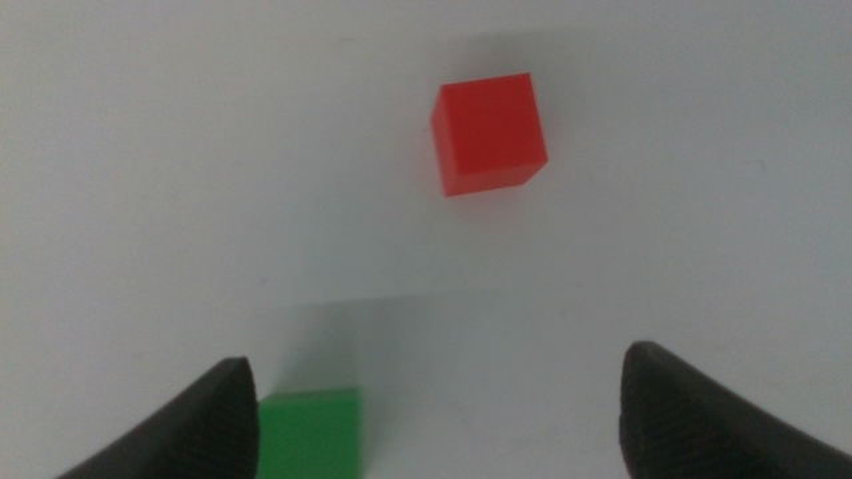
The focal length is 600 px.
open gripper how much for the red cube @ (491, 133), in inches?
2.4 inches
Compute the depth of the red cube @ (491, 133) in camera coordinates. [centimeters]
30.8 centimeters
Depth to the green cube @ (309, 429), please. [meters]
0.276 meters
